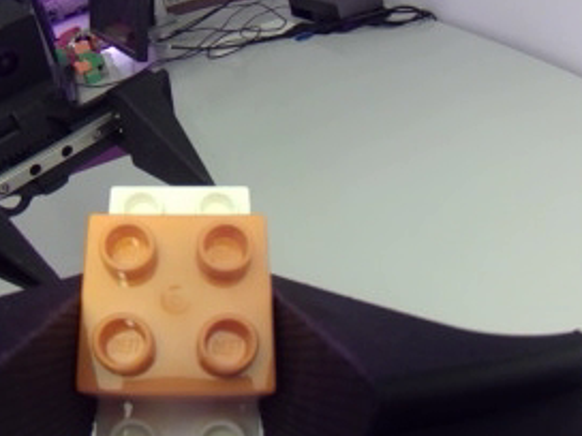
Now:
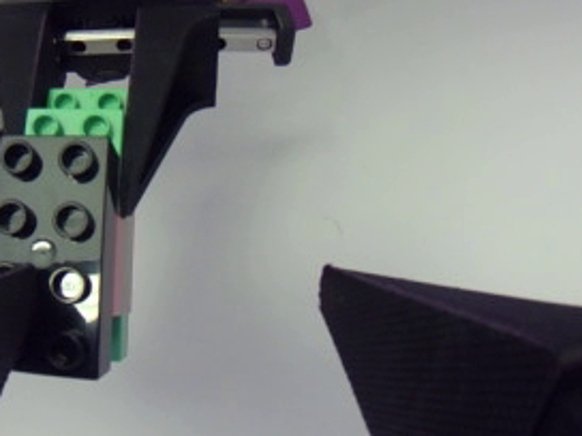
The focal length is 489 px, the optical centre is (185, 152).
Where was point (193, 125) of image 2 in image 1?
hidden
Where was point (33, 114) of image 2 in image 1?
moved
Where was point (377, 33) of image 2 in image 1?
[245, 137]
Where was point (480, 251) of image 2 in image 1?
hidden
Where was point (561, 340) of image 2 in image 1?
on the gripper
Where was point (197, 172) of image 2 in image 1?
hidden
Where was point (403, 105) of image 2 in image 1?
[275, 214]
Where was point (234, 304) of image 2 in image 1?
hidden
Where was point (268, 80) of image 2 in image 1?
hidden
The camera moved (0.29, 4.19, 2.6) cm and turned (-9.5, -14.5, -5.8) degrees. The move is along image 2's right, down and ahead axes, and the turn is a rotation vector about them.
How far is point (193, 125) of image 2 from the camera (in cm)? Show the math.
In image 1: hidden, so can't triangulate
Depth by eye ≈ 51.1 cm
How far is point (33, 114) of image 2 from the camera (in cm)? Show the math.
In image 1: it moved, so can't triangulate
Depth by eye ≈ 15.0 cm
